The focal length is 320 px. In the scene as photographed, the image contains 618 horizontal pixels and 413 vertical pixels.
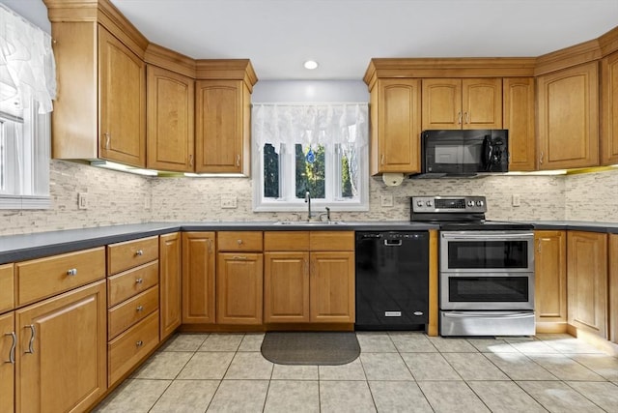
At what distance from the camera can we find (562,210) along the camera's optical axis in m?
3.22

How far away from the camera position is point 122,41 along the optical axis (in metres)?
2.29

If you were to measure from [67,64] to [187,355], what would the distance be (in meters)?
2.14

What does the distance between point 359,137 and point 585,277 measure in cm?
221

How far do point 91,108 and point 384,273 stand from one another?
96.5 inches

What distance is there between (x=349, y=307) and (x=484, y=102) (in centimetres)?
224

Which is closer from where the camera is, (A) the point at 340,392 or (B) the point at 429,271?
(A) the point at 340,392

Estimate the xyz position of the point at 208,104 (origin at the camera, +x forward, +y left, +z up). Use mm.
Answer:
(2938, 937, 942)

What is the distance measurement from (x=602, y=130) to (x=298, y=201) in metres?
2.69

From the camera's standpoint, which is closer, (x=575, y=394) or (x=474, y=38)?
(x=575, y=394)

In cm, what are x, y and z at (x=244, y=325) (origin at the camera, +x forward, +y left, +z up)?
(271, 55, -102)

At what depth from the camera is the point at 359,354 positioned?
2318 mm

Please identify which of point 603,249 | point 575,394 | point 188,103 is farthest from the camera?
point 188,103

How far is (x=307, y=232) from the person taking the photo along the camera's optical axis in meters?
2.65

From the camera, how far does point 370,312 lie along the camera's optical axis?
267 centimetres

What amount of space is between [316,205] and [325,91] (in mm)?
1192

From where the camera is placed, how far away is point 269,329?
272 centimetres

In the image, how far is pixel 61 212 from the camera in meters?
2.12

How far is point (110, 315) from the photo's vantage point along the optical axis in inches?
68.6

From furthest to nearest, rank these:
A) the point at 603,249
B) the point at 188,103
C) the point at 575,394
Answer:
the point at 188,103 > the point at 603,249 > the point at 575,394

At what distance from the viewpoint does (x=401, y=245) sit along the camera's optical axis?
2654mm

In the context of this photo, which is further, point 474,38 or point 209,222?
point 209,222

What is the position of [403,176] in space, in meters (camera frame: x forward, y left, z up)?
(3.15, -0.94, 0.30)
